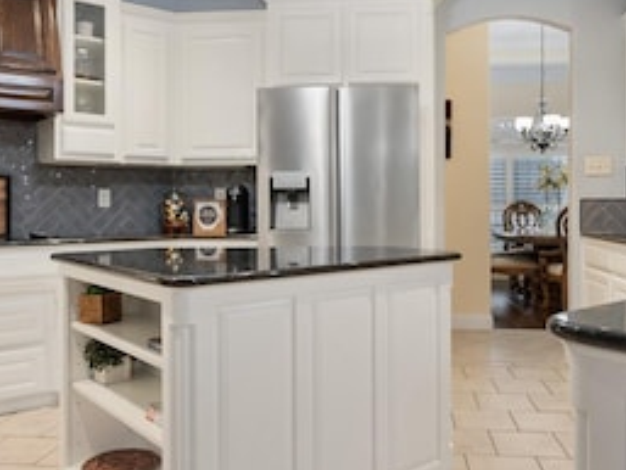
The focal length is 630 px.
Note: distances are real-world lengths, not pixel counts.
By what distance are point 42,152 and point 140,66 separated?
804 millimetres

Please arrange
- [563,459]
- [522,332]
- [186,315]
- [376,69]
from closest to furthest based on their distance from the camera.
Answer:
[186,315] → [563,459] → [376,69] → [522,332]

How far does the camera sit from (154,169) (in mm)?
4489

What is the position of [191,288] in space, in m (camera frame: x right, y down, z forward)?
(-0.31, 0.14, 1.66)

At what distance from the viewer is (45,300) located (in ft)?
11.1

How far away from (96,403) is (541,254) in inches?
186

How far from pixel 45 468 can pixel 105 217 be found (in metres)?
1.97

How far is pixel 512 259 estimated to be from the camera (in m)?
6.55

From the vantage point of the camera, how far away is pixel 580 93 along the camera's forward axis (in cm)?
418

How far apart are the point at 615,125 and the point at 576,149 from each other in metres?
0.29

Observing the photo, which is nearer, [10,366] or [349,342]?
[349,342]

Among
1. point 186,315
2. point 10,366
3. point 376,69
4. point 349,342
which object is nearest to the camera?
point 186,315

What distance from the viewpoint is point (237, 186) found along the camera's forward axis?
4.51 meters

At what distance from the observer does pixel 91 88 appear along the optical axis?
3885mm

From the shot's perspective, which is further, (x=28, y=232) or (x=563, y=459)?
(x=28, y=232)

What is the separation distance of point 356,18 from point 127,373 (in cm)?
263

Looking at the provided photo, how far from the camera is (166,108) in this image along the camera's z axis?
4218 mm

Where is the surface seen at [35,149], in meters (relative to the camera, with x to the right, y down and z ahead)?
(-1.70, -0.53, 3.94)

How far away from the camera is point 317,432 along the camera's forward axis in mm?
1936

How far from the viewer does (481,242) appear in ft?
17.9

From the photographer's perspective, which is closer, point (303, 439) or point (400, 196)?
point (303, 439)

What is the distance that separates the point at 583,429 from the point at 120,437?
6.54 feet

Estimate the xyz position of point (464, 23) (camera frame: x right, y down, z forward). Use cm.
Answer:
(103, -144, 424)
